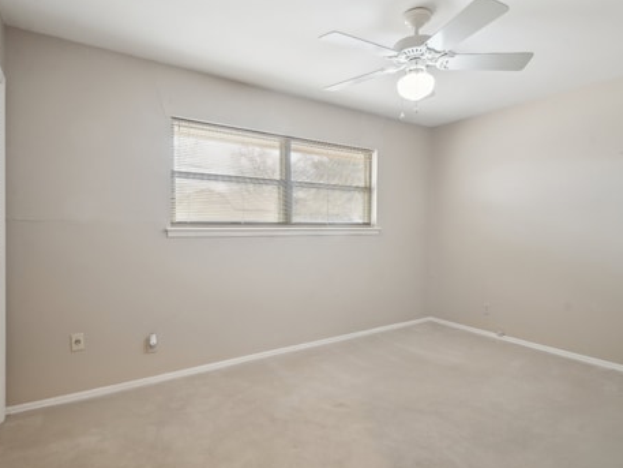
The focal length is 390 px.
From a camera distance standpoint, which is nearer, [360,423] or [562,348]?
[360,423]

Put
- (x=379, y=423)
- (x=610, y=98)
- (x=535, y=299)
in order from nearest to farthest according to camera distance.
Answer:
(x=379, y=423)
(x=610, y=98)
(x=535, y=299)

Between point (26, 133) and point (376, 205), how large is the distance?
10.1ft

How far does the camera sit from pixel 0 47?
7.61ft

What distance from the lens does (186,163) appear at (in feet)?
10.4

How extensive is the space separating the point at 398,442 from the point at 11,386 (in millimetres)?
2386

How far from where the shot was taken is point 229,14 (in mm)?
2302

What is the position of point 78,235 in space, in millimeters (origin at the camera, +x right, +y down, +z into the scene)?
(-1570, 8, 2691)

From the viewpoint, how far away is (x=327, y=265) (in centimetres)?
389

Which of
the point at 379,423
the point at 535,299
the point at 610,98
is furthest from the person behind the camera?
the point at 535,299

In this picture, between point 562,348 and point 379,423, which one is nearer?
point 379,423

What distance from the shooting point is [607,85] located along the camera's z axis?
313 cm

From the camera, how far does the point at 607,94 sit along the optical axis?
123 inches

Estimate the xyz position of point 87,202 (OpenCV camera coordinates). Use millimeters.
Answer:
(-1522, -215, 2715)

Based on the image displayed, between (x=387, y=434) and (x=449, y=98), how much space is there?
2975 millimetres

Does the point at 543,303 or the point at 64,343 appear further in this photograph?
the point at 543,303

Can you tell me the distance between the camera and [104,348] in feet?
9.15

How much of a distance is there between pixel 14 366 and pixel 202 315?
3.91 feet

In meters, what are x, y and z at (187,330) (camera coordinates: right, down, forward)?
(-0.97, 0.76, 3.11)

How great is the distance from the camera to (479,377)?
2977 mm

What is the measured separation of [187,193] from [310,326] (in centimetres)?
169

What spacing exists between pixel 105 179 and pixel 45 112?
1.73 ft

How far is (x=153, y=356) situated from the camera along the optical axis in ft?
9.74
